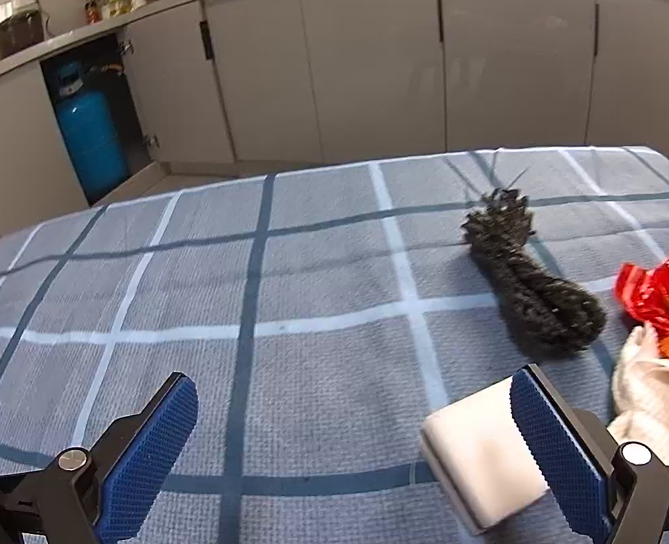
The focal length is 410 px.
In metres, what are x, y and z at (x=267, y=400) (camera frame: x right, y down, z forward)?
(-0.036, 0.069, 0.212)

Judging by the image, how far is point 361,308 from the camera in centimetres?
25.4

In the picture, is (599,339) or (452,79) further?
(452,79)

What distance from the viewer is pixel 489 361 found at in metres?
0.208

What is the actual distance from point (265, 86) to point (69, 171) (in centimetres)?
81.7

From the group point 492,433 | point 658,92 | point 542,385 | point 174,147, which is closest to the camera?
point 542,385

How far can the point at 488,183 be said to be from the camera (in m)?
0.347

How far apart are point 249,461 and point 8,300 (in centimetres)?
31.1

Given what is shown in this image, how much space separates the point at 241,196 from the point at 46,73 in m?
1.527

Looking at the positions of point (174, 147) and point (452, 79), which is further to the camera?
point (174, 147)

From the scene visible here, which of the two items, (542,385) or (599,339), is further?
(599,339)

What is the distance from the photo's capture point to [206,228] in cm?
35.5

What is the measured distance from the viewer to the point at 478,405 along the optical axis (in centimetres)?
15.9

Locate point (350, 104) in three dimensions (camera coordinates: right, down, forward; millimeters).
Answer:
(48, -525, 1221)

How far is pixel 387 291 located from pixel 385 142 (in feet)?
3.603

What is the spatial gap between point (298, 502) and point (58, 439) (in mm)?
155

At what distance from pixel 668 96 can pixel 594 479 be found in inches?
48.45

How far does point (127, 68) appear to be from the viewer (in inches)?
57.03

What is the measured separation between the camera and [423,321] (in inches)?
9.29

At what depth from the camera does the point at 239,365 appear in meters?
0.234

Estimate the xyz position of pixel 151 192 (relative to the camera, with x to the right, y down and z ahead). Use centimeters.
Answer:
(-82.2, -34.8, 169.0)

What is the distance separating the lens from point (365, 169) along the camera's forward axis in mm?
395

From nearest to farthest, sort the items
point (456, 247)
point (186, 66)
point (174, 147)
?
point (456, 247) → point (186, 66) → point (174, 147)
